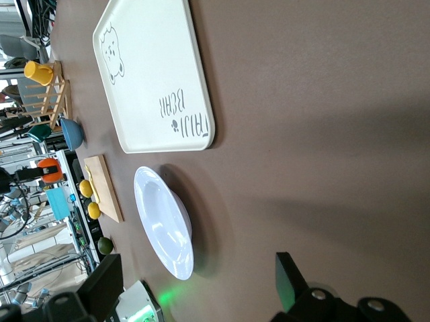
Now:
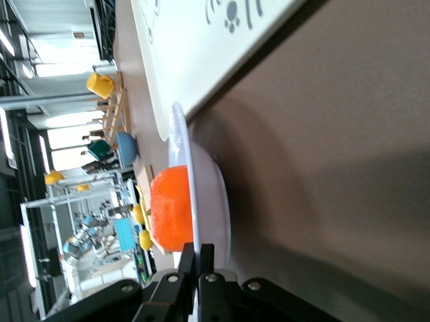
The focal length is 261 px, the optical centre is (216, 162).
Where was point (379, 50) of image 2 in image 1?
[219, 171]
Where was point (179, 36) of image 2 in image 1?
[141, 105]
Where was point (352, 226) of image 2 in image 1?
[216, 215]
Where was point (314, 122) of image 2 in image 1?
[205, 181]
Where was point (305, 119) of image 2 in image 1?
[203, 178]
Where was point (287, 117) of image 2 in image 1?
[197, 175]
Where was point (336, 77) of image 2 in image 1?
[210, 171]
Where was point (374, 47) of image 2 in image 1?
[218, 170]
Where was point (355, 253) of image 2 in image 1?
[217, 223]
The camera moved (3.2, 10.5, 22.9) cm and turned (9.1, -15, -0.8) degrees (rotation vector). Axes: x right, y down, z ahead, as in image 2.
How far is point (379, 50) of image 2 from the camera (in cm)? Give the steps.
Same point in image 1: (219, 171)
Lens distortion: small
With the camera's turn undone = (219, 171) rotated by (-9.1, 15, 0.8) degrees = (290, 215)
Shift in y = 215 - 50 = 165 px
Pixels from centre = 215 - 162 = 53 px
Depth = (focal length · move down - pixels from centre · move ahead) / shift = (261 · 10.5 - 53 · 22.9) / 165 = (2740.5 - 1213.7) / 165 = 1526.8 / 165 = 9.3 cm
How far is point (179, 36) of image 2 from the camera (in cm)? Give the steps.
Same point in image 1: (141, 105)
Lens distortion: small
With the camera's turn undone = (141, 105) rotated by (-9.1, 15, 0.8) degrees = (213, 148)
Shift in y = 148 - 36 = 112 px
Pixels from centre = 148 - 162 = -14 px
Depth = (focal length · move down - pixels from centre · move ahead) / shift = (261 · 10.5 - (-14) · 22.9) / 112 = (2740.5 - (-320.6)) / 112 = 3061.1 / 112 = 27.3 cm
